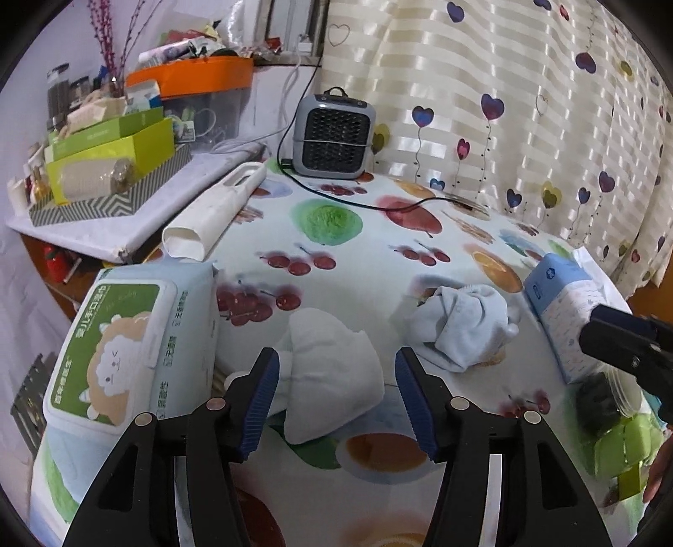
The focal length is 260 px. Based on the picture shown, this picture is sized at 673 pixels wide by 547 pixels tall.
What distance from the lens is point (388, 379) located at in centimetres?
16.5

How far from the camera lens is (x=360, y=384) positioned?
4.90 inches

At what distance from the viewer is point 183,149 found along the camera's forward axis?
39.0 centimetres

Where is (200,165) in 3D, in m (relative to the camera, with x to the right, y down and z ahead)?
(-0.251, -0.223, 0.397)

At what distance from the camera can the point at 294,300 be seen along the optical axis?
0.203 meters

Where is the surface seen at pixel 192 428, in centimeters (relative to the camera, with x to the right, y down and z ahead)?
(-4.3, 4.3, 6.1)

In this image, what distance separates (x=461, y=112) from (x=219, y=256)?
0.546m

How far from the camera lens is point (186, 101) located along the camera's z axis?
363mm

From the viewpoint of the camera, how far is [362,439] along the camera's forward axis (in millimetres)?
135

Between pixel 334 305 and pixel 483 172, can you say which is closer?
pixel 334 305

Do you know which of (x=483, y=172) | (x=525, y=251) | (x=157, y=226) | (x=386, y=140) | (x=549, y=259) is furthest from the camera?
(x=483, y=172)

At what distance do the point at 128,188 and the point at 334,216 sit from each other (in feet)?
0.956

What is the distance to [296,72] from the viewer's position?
43.4 centimetres

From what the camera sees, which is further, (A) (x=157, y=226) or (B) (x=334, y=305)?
(A) (x=157, y=226)

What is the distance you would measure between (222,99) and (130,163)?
0.942ft

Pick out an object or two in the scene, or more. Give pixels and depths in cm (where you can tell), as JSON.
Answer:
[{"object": "fruit-print desk", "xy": [379, 236], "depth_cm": 28.7}, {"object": "crumpled pale blue cloth", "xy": [463, 324], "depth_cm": 15.6}, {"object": "folded white cloth", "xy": [332, 370], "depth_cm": 12.2}, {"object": "blue tissue pack", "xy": [564, 307]}]

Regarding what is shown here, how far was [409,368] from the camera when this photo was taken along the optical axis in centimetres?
9.8

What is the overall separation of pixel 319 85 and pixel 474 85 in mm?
335
